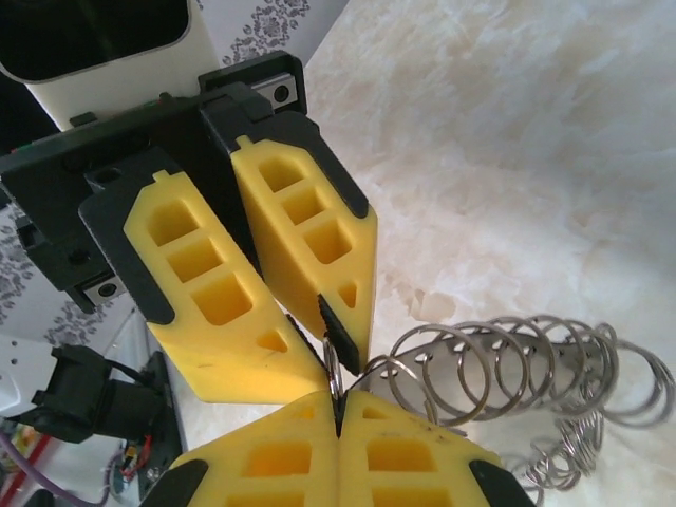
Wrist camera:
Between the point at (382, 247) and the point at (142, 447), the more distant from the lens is the point at (142, 447).
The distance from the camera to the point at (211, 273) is 9.5 cm.
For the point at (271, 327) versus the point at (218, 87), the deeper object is the point at (218, 87).
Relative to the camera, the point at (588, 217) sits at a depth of 24.3 cm.
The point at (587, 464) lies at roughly 19.1 cm from the camera.
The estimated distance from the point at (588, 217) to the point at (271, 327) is 22.5 cm.
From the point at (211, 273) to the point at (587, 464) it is 19.7 cm.
